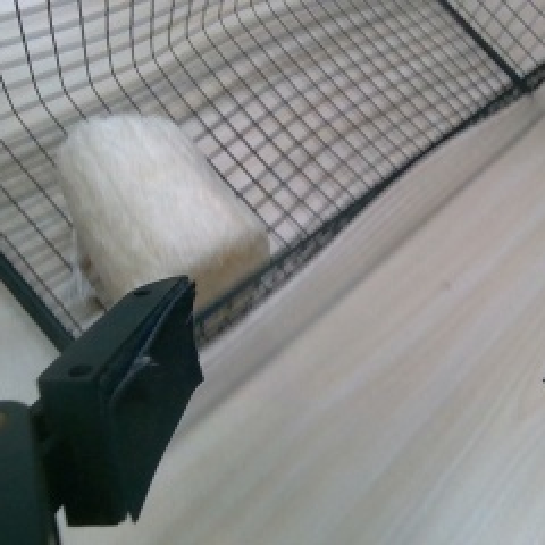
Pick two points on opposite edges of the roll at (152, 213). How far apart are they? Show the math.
Physical span ≈ 6.0 cm
Endpoints: (76, 233), (232, 193)
Span in the image = √((232 − 76)² + (233 − 193)²) = 161 px
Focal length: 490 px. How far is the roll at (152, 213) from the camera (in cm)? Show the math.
Distance = focal length × physical span / span in the image = 490 × 6.0 / 161 = 18.3 cm
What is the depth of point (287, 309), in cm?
24.7
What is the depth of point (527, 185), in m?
0.344
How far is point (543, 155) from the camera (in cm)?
36.1
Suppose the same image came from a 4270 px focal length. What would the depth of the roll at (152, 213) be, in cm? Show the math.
Distance = focal length × physical span / span in the image = 4270 × 6.0 / 161 = 159.1 cm
